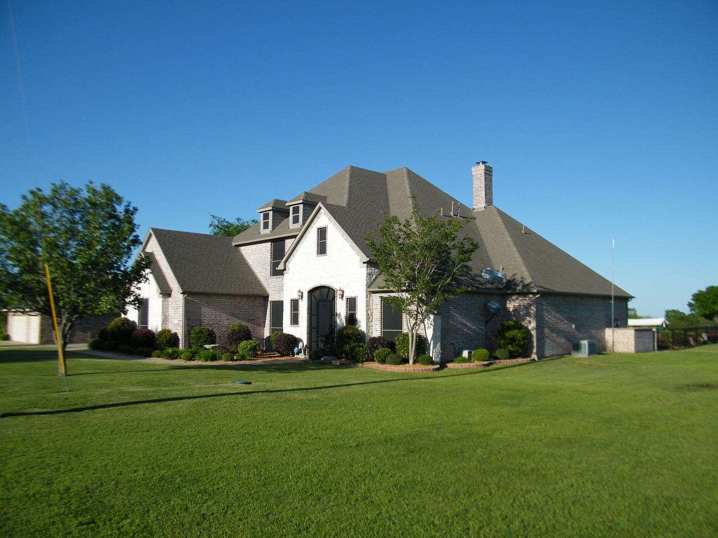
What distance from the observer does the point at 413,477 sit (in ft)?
22.5

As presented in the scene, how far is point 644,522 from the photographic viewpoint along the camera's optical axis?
5.51 m

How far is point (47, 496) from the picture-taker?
598 centimetres

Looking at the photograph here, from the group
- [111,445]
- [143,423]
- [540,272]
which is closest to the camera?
[111,445]

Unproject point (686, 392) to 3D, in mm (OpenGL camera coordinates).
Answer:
(8252, -3113, -13789)

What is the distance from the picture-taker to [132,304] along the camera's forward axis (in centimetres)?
1844

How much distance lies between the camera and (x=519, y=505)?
19.5 feet

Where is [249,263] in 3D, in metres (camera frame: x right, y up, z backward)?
(-6.31, 0.34, -31.50)

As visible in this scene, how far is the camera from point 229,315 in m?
28.3

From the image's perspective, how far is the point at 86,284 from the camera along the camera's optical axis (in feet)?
53.0

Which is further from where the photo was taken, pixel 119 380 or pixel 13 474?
pixel 119 380

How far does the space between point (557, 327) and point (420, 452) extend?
751 inches

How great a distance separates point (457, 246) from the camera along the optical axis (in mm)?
20828

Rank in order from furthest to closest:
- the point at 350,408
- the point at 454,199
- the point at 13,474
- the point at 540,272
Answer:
the point at 454,199 → the point at 540,272 → the point at 350,408 → the point at 13,474

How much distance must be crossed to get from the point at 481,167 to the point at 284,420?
2315 centimetres

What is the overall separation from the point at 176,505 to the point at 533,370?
16.3 m

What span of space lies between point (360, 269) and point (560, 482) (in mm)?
17003

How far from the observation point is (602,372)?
62.3 feet

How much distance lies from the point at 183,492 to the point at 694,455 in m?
6.94

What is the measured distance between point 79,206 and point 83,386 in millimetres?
5660

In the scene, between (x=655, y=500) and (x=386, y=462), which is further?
(x=386, y=462)

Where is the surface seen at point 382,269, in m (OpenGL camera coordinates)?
(0.88, -0.03, -20.70)

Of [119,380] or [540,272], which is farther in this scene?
[540,272]
